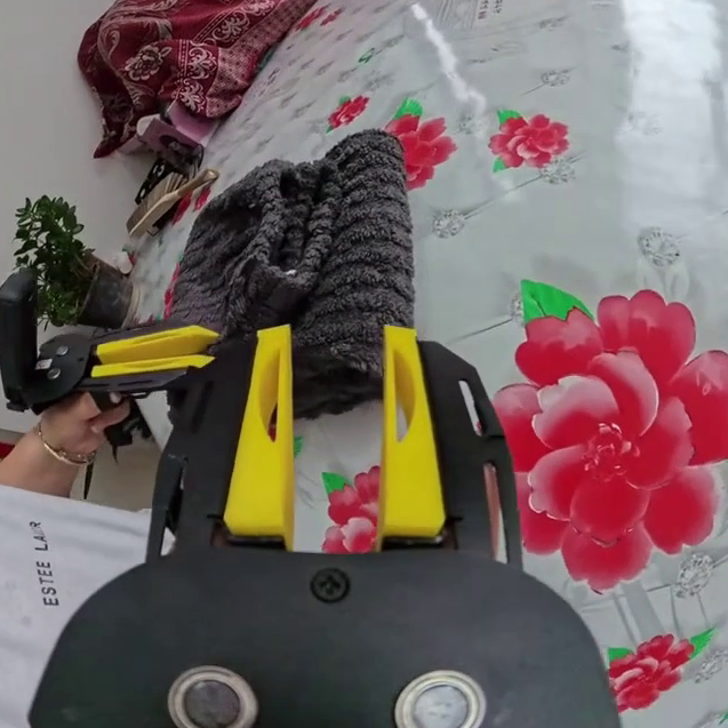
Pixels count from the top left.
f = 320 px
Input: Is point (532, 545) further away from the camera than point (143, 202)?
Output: No.
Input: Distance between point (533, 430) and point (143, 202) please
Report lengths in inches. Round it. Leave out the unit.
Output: 51
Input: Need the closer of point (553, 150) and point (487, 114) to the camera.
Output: point (553, 150)
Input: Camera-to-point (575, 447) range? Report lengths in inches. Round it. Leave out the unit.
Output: 8
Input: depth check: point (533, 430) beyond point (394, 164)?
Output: No.
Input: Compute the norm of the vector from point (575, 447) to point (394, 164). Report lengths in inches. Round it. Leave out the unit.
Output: 13
